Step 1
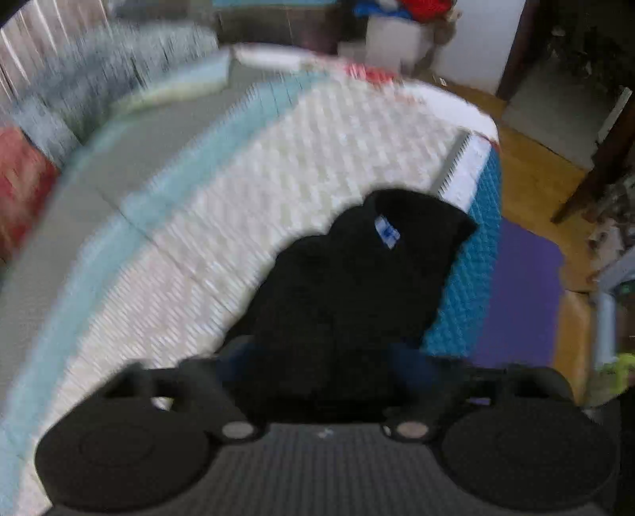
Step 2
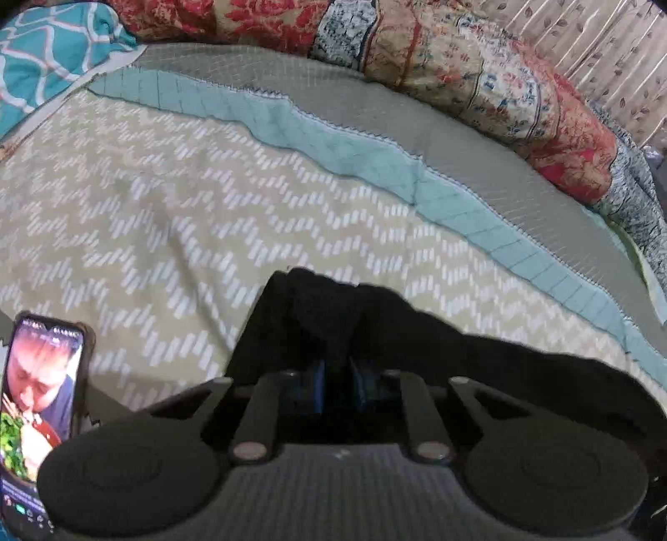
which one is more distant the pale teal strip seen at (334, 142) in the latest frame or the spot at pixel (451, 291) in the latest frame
pale teal strip seen at (334, 142) in the latest frame

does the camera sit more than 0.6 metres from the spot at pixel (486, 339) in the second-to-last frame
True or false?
True.

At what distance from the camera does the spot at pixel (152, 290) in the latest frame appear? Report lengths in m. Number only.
0.17

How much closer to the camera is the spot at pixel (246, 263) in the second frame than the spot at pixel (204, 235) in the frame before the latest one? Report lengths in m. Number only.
0.14

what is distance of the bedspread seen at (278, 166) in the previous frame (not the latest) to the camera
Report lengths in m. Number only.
0.37

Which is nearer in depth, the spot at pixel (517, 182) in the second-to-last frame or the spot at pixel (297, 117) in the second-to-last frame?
spot at pixel (297, 117) in the second-to-last frame

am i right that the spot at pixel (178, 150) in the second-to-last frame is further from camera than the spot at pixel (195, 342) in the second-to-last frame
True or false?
True.

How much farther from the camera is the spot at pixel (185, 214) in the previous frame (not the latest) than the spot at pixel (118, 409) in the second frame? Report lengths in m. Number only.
0.22

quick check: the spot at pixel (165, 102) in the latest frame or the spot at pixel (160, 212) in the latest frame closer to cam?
spot at pixel (160, 212) in the latest frame

